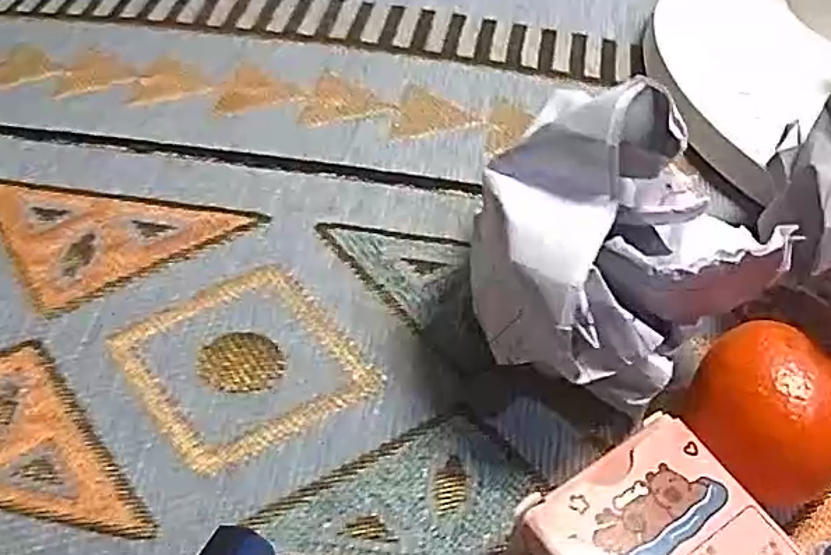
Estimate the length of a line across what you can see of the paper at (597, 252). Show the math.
Actual size ≈ 5.2 cm
Endpoints: (493, 353), (682, 171)
Size in pixels = √((682 − 493)² + (353 − 171)²) = 262 px
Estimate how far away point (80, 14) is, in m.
0.25
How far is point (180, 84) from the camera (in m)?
0.23
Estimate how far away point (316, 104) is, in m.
0.24
